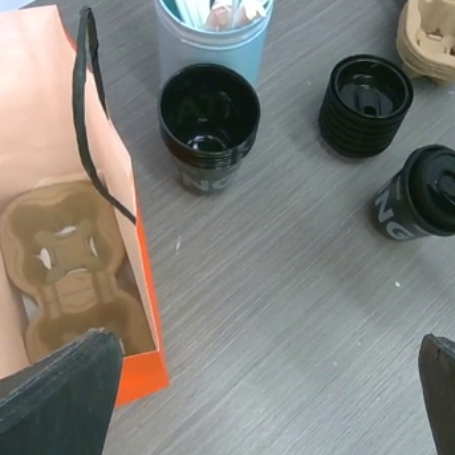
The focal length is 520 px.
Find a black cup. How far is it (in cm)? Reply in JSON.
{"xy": [208, 106], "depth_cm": 50.8}
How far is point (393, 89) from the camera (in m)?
0.562
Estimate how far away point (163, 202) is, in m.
0.553
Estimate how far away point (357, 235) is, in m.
0.581
